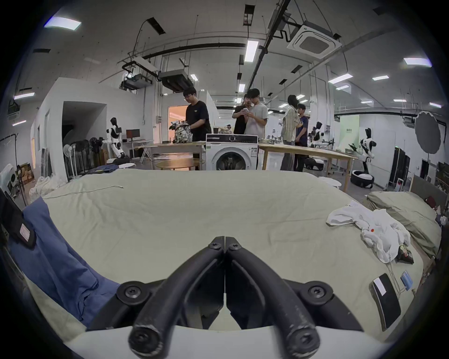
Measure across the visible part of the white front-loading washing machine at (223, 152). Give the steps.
Physical span ≈ 58.1 cm
Edge pixels: (205, 152), (257, 152)
Span in pixels = 257 - 205 = 52 px
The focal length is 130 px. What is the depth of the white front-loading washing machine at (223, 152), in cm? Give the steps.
Distance from the camera = focal length · physical span / span in pixels = 130 · 58.1 / 52 = 145.2 cm
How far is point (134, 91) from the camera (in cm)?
446.6
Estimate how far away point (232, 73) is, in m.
6.610
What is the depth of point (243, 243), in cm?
31.8
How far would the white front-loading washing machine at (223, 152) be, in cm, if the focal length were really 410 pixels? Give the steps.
Distance from the camera = focal length · physical span / span in pixels = 410 · 58.1 / 52 = 458.1 cm
